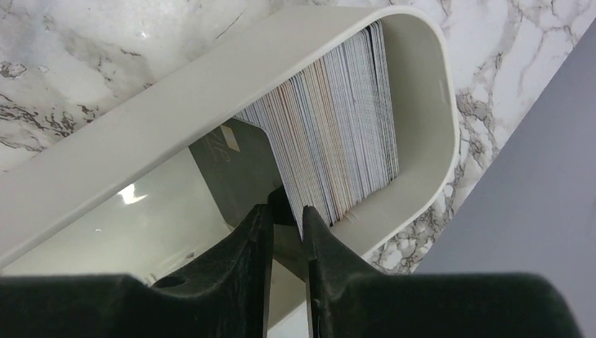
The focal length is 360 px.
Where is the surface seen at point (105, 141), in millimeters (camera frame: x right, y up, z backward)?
(-74, 10, -135)

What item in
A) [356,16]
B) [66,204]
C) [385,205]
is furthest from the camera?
[385,205]

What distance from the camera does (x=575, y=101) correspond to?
1.125 feet

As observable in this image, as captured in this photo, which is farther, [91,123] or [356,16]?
[91,123]

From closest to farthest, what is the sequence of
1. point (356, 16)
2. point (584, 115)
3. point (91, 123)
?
point (356, 16)
point (91, 123)
point (584, 115)

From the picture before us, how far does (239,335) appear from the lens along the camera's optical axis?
7.1 centimetres

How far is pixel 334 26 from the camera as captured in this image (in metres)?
0.129

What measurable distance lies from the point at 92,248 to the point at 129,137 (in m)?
0.092

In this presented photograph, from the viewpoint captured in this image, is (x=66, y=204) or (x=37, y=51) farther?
(x=37, y=51)

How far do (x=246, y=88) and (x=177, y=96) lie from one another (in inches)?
1.55

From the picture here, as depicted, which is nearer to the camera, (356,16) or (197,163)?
(356,16)

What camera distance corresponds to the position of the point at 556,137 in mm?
341

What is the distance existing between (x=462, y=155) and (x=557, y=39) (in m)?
0.136

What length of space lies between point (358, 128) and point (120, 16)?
11.6cm

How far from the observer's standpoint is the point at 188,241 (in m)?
0.212

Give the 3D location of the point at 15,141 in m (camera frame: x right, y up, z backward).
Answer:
(-0.121, 0.012, -0.151)

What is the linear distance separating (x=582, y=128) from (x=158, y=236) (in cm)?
37.9

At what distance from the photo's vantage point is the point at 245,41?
162mm

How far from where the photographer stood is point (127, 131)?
13.4 centimetres

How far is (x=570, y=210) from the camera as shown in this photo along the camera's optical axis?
31.0 centimetres

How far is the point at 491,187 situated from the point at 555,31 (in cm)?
15.3

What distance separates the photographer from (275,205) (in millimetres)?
161

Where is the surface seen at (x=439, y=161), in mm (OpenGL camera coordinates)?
(72, 4, -181)
